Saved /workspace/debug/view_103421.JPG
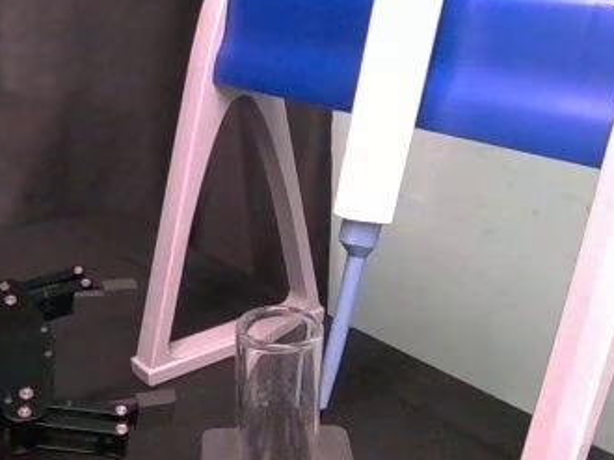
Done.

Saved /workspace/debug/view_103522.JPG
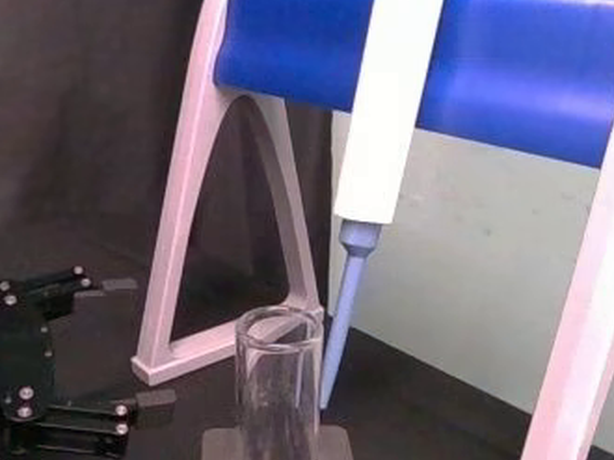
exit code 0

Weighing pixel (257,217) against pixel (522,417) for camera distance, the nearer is pixel (522,417).
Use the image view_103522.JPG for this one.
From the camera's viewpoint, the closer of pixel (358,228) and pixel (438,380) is pixel (358,228).
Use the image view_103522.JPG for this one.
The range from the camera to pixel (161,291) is forty-nine centimetres.
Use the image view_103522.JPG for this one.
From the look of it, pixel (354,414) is forty-eight centimetres from the camera.
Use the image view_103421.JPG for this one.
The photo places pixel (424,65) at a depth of thirty-four centimetres.
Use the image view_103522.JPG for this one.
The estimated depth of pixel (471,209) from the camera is eighty-four centimetres.
